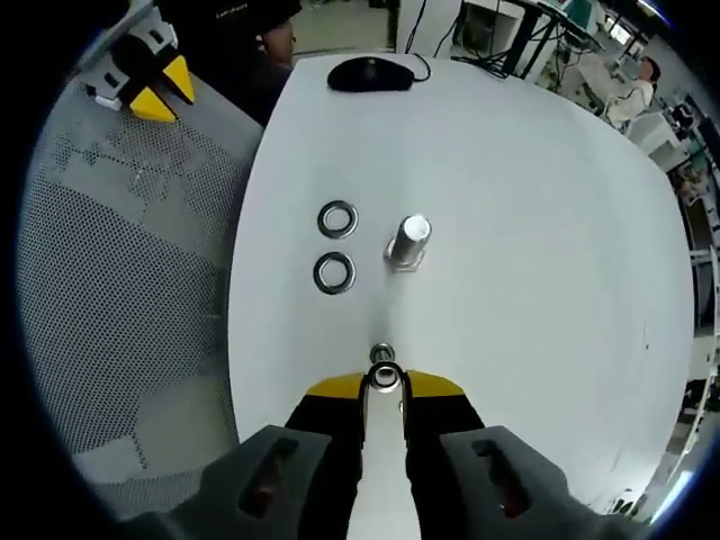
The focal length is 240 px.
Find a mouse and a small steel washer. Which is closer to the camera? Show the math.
Mouse: pixel (366, 73), depth: about 21.9 cm
Small steel washer: pixel (331, 289), depth: about 19.1 cm
Comparison: 19.1 < 21.9
Closer to the camera: small steel washer
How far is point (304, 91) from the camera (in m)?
0.248
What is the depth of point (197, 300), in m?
0.197
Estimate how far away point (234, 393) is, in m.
0.173
